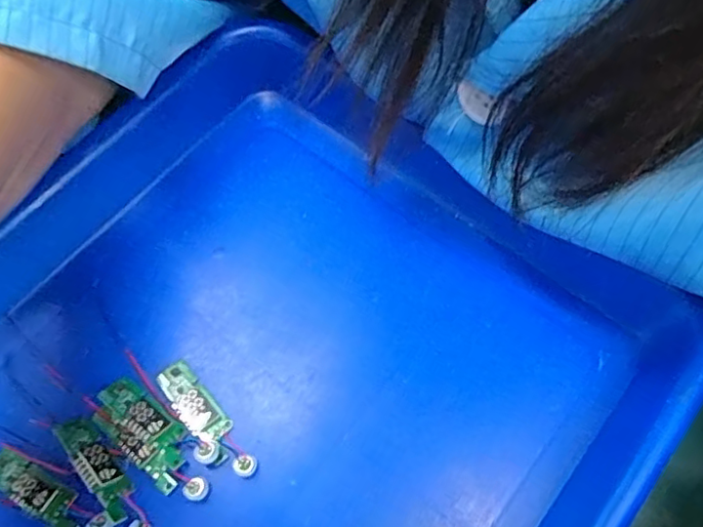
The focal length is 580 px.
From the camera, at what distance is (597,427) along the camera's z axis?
0.203 meters

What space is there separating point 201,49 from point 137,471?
0.573ft

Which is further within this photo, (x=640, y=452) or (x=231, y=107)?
(x=231, y=107)

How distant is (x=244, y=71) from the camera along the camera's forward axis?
277 mm

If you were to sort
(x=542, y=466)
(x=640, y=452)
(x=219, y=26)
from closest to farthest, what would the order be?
(x=640, y=452) → (x=542, y=466) → (x=219, y=26)

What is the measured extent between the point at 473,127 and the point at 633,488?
13.5cm

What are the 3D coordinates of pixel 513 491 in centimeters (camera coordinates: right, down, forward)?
(6.1, 8.6, 20.7)

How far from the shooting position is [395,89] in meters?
0.215

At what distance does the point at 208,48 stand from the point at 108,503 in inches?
7.35

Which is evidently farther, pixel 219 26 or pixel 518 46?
pixel 219 26

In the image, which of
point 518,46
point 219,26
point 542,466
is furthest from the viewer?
point 219,26

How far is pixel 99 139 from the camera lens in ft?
0.825

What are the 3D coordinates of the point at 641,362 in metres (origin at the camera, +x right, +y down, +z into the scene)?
(0.109, 0.037, 0.204)

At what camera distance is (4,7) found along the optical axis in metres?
0.196

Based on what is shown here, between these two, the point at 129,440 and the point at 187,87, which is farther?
the point at 187,87

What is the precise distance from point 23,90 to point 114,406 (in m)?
0.110

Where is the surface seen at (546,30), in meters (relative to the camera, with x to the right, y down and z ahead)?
(0.051, -0.060, 0.150)

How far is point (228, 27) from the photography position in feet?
0.883

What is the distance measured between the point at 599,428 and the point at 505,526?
0.050 metres

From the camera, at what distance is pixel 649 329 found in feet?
0.678

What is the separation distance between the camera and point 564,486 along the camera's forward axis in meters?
0.198

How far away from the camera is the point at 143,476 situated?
0.699 feet
